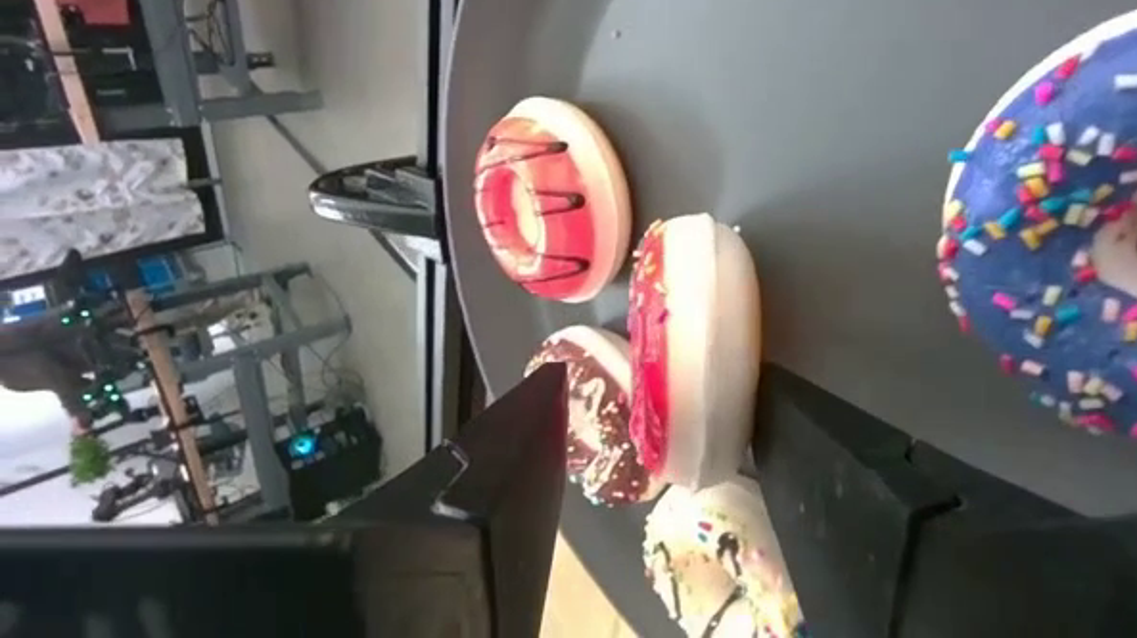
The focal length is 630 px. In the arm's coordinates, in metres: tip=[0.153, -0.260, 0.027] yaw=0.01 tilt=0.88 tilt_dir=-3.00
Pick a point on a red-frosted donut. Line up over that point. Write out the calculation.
Red-frosted donut: pixel (691, 341)
Going straight down, the gripper lands at: (670, 396)
Gap right in the image ≈ 0.004 m
Gap up in the image ≈ 0.013 m
Image right, in the arm's axes = (cos(yaw), sin(yaw)) = (cos(0.01), sin(0.01)) = (1.000, 0.010)
Image up, in the arm's axes = (-sin(yaw), cos(yaw)) = (-0.010, 1.000)
Move = gap right * image right + gap up * image up = 0.004 * (1.000, 0.010) + 0.013 * (-0.010, 1.000) = (0.004, 0.013) m
New position = tip + move = (0.153, -0.260) + (0.004, 0.013) = (0.157, -0.247) m
Distance to move = sqrt(0.004^2 + 0.013^2) = 0.014 m
Already lined up (within 0.02 m)? 0.014 < 0.02, so yes
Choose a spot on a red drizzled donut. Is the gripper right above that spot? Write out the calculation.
Red drizzled donut: pixel (553, 198)
Going straight down, the gripper lands at: (670, 396)
Gap right in the image ≈ -0.048 m
Gap up in the image ≈ 0.022 m
Image right, in the arm's axes = (cos(yaw), sin(yaw)) = (cos(0.01), sin(0.01)) = (1.000, 0.010)
Image up, in the arm's axes = (-sin(yaw), cos(yaw)) = (-0.010, 1.000)
Move = gap right * image right + gap up * image up = -0.048 * (1.000, 0.010) + 0.022 * (-0.010, 1.000) = (-0.048, 0.022) m
New position = tip + move = (0.153, -0.260) + (-0.048, 0.022) = (0.105, -0.238) m
Distance to move = sqrt((-0.048)^2 + 0.022^2) = 0.053 m
Lined up (within 0.02 m)? 0.053 >= 0.02, so no
